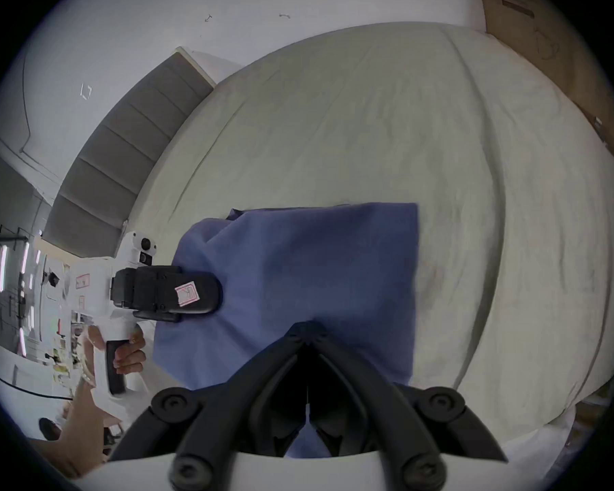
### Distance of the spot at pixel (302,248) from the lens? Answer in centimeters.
14.1 cm.

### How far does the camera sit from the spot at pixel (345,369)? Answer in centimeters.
6.3 cm.

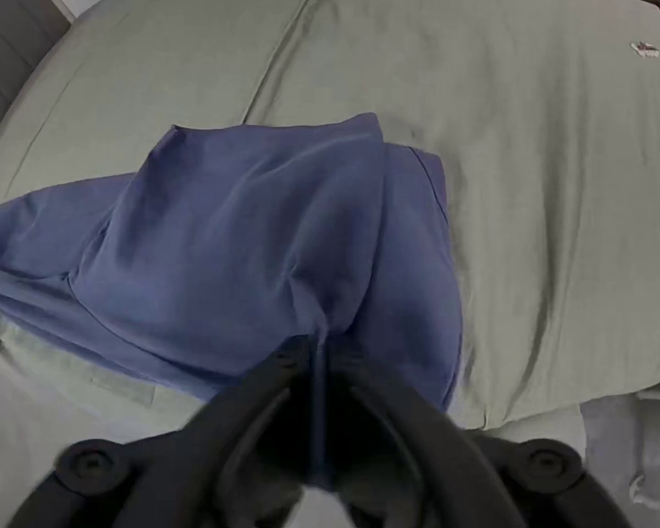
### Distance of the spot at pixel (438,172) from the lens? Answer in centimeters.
17.2 cm.

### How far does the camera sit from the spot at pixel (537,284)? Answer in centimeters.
14.9 cm.

